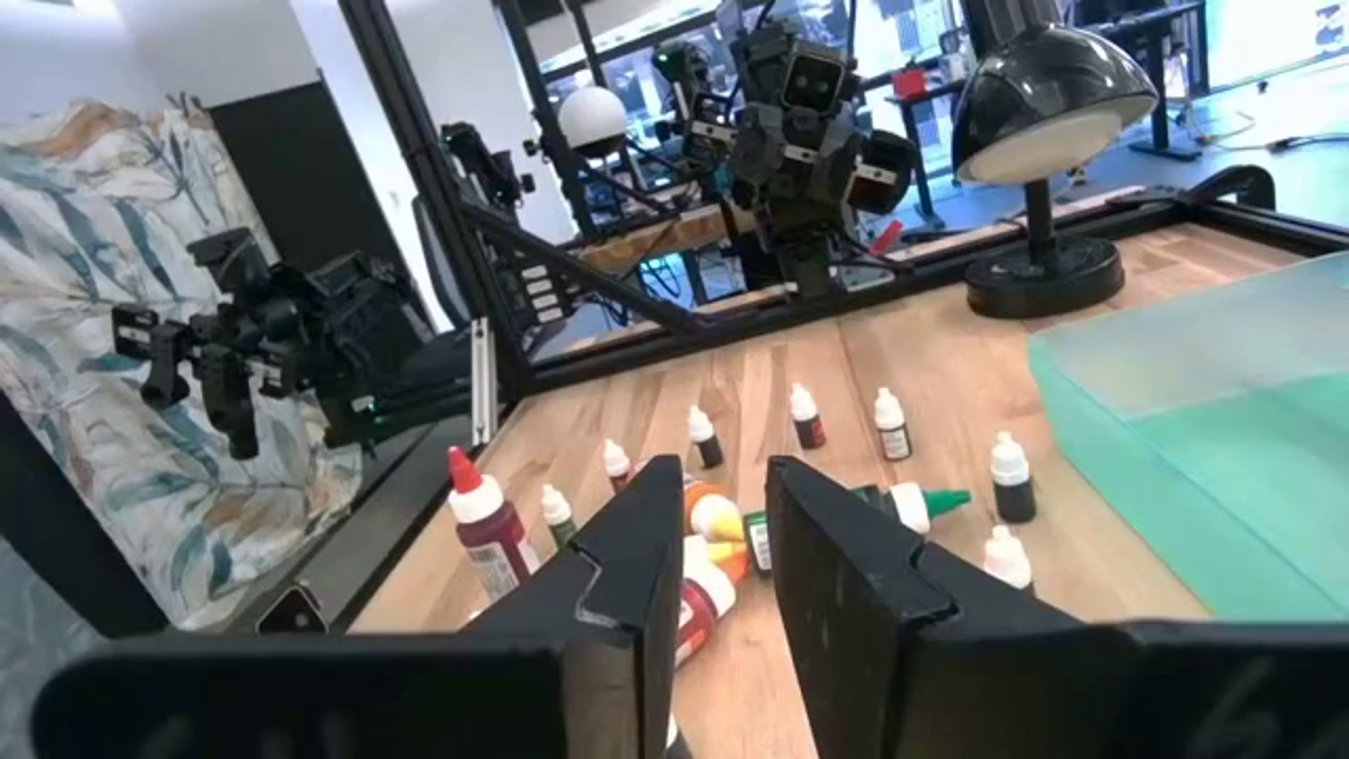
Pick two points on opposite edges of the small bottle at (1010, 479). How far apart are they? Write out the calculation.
Actual span ≈ 4.7 cm
Endpoints: (1003, 432), (1018, 521)
Span in pixels = √((1018 - 1003)² + (521 - 432)²) = 90 px
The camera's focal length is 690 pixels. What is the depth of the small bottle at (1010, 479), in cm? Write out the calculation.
Distance from the camera = focal length · actual span / span in pixels = 690 · 4.7 / 90 = 36.0 cm
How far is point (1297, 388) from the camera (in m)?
0.38
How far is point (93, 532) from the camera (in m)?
2.42
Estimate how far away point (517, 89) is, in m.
2.96
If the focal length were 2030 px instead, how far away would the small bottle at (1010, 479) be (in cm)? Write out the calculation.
Distance from the camera = focal length · actual span / span in pixels = 2030 · 4.7 / 90 = 106.0 cm
